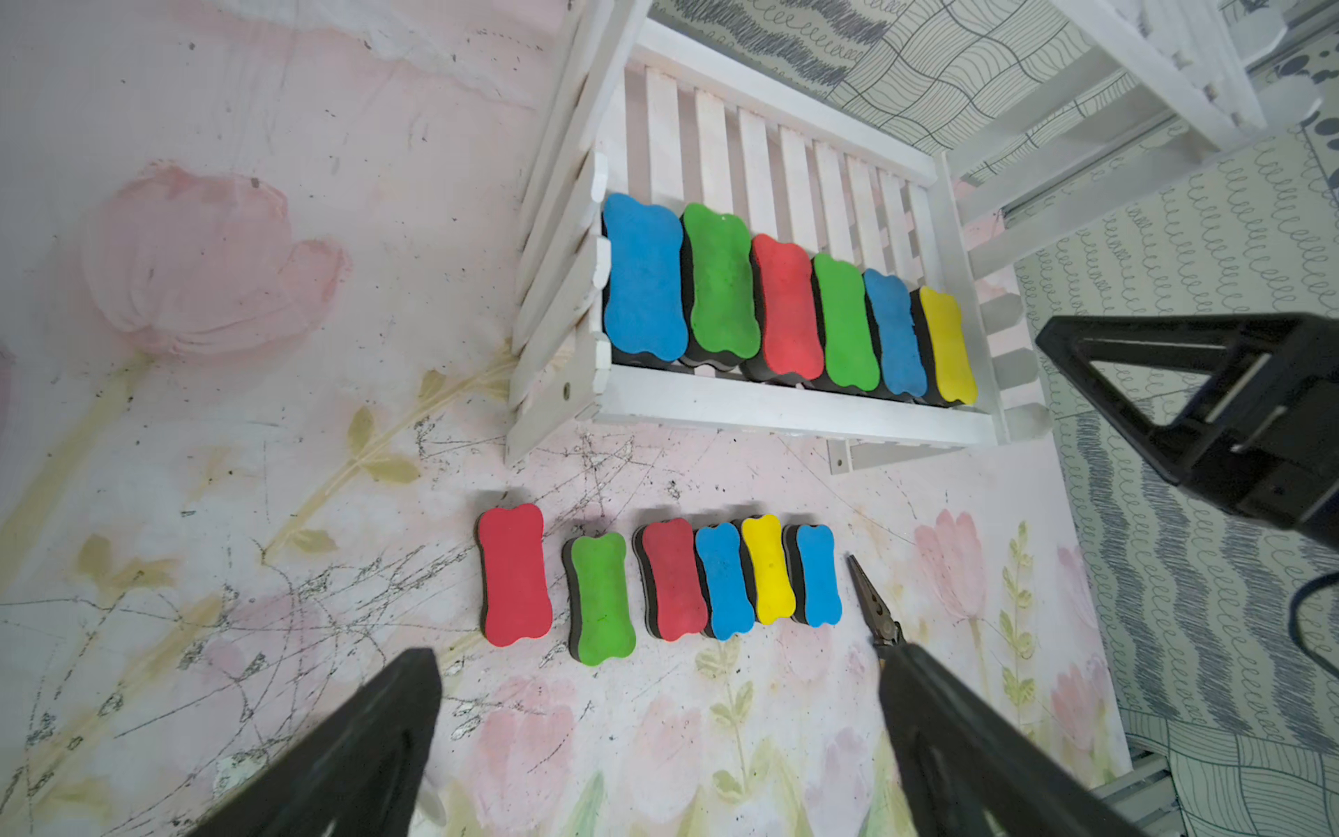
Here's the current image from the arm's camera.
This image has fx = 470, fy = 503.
The red eraser located at column 518, row 608: how wide? I need it in cm. Format: JSON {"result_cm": 3.3}
